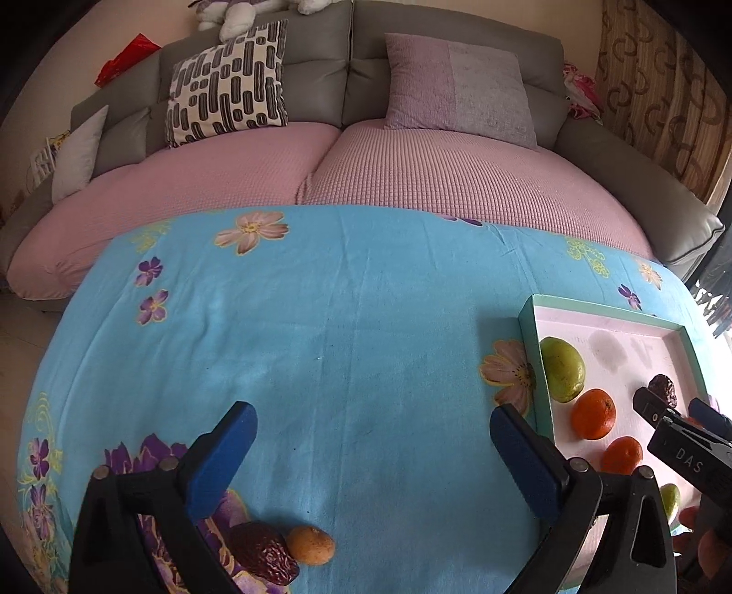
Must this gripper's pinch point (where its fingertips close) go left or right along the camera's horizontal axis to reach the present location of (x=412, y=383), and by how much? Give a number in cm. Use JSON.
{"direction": "right", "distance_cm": 3.0}

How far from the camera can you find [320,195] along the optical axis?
0.39m

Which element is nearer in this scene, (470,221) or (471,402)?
(471,402)

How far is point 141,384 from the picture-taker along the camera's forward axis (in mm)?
175

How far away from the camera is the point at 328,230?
291mm

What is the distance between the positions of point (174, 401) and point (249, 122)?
723 mm

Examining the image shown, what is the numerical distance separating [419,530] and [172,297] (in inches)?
11.43

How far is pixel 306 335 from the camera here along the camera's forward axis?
0.710 feet

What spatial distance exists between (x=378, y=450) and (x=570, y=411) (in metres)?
0.16

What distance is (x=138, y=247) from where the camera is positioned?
0.27 m

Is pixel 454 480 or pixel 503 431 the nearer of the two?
pixel 503 431

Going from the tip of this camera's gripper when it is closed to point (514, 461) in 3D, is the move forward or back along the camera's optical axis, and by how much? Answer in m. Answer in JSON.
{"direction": "back", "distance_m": 0.047}

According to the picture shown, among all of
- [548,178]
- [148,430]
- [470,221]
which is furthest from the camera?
[548,178]

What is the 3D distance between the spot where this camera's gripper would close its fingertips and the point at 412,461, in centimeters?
6.7

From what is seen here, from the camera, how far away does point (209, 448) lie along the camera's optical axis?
0.07 meters

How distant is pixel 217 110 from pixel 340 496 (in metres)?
0.85

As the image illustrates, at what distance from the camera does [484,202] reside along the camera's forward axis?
1.210 ft

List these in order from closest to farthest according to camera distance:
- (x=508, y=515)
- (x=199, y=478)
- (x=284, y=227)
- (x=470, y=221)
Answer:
(x=199, y=478), (x=508, y=515), (x=284, y=227), (x=470, y=221)

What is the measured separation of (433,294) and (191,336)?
0.22m

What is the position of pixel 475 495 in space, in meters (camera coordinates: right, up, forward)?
(0.066, -0.110, 0.145)

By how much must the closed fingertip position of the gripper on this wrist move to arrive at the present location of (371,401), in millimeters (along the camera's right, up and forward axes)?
(0, -20, 56)

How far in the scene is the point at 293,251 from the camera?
0.888 feet

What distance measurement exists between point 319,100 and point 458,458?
3.038ft

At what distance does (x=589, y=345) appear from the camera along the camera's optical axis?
0.21m

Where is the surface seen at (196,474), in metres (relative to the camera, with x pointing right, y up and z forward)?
(-0.050, -0.044, 0.060)

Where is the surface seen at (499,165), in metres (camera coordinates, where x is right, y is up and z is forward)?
(0.242, 0.298, 0.431)

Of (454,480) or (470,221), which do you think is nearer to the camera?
(454,480)
